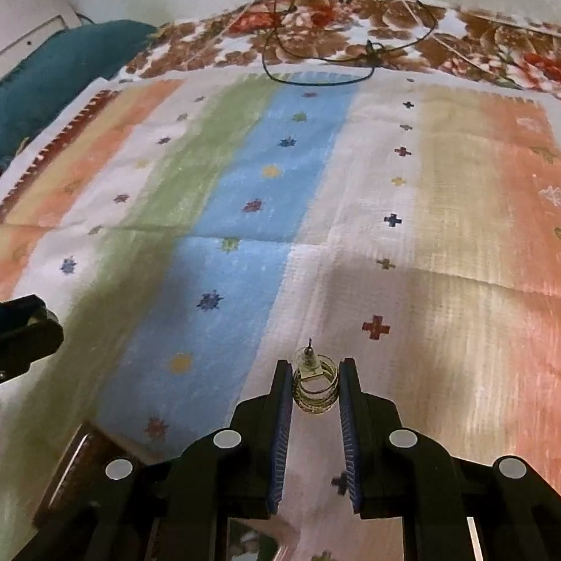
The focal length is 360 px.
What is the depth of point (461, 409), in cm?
22.3
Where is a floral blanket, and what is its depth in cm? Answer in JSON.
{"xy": [541, 68], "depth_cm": 49.8}
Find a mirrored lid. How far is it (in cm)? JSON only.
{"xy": [259, 557], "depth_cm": 13.1}
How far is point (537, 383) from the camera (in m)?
0.226
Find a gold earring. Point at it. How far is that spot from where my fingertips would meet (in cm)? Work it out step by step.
Where the fingertips would meet: pixel (323, 386), depth: about 12.9 cm
Gold earring: pixel (315, 387), depth: about 11.7 cm
Ahead = object depth - fingertip depth = 11.7 - 12.9 = -1.2 cm
Right of the fingertips: about -0.3 cm
Down from the fingertips: about -0.3 cm
Total distance = sqrt(ahead^2 + right^2 + down^2) = sqrt((-1.2)^2 + (-0.3)^2 + (-0.3)^2) = 1.3 cm
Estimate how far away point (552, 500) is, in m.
0.053
